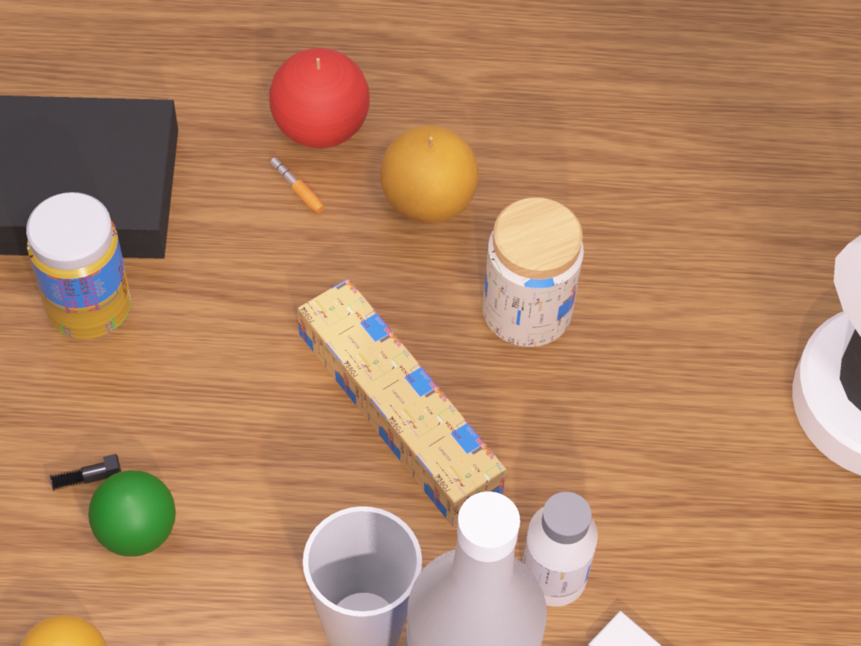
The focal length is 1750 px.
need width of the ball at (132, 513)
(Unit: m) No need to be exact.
0.06 m.
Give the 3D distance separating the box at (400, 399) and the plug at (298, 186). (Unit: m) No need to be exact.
0.21 m.
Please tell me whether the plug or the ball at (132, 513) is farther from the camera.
The plug.
